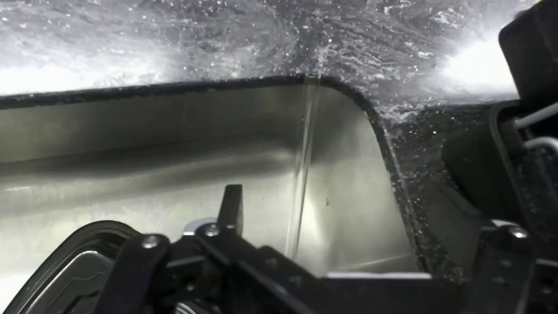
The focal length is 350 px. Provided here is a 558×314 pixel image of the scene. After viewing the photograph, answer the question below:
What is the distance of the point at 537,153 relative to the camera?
0.17 meters

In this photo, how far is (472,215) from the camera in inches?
5.14

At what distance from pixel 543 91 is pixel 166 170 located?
27.0cm

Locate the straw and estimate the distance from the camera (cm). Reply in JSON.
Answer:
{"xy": [301, 173], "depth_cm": 31.6}

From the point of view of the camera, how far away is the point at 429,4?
25.8 cm

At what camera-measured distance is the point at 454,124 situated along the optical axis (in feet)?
0.76

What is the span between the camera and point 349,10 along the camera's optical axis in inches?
9.32

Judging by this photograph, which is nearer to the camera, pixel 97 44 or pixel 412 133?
pixel 97 44

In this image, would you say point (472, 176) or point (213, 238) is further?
point (472, 176)

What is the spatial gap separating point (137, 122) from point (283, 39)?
0.11 m

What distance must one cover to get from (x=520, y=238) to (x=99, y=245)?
26.1 centimetres

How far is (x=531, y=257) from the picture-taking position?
0.317 ft

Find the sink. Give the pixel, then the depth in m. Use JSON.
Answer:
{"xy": [114, 126], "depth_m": 0.227}

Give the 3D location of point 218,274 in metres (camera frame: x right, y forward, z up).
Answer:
(-0.020, 0.115, -0.039)

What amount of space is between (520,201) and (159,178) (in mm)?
261

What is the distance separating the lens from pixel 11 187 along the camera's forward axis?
27.5cm

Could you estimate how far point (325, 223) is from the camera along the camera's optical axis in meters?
0.31

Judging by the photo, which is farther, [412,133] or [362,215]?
[362,215]

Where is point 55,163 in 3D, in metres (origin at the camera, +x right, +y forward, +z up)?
(-0.176, 0.272, -0.005)
